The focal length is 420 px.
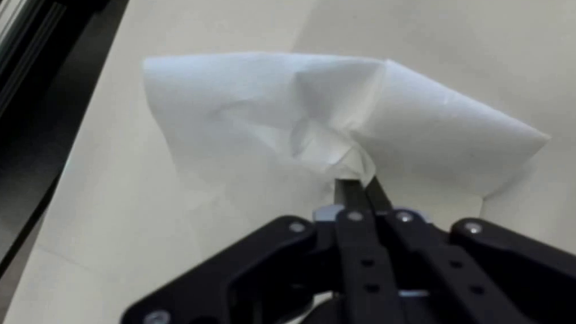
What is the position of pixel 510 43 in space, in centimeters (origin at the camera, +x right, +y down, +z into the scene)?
(9.5, -5.1, 18.0)

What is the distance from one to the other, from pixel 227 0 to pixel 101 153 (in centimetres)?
9.1

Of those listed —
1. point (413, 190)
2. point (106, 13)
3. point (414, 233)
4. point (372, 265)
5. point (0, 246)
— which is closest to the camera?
point (372, 265)

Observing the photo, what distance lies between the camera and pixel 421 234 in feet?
0.391

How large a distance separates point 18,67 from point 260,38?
0.189m

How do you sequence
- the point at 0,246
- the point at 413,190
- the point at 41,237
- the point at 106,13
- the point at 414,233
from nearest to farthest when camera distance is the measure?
the point at 414,233, the point at 413,190, the point at 41,237, the point at 106,13, the point at 0,246

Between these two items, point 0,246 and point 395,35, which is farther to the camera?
point 0,246

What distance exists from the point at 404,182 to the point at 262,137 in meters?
0.063

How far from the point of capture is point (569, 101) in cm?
18.3

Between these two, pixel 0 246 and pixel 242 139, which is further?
pixel 0 246

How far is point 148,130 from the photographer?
190mm

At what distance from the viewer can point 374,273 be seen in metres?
0.095

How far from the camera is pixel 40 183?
29.8 cm

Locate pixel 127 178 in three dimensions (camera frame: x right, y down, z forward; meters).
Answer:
(-0.075, 0.008, 0.194)

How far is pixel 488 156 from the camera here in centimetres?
17.0

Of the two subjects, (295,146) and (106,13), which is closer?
(295,146)

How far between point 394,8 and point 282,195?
0.304ft

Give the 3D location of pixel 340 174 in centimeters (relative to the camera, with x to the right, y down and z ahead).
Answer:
(2.0, 0.5, 16.1)

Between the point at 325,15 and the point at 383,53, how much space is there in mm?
30

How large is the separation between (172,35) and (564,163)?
182mm

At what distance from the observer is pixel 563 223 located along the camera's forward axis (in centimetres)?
19.2

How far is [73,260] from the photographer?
0.202m

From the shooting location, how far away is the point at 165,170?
19.3 centimetres
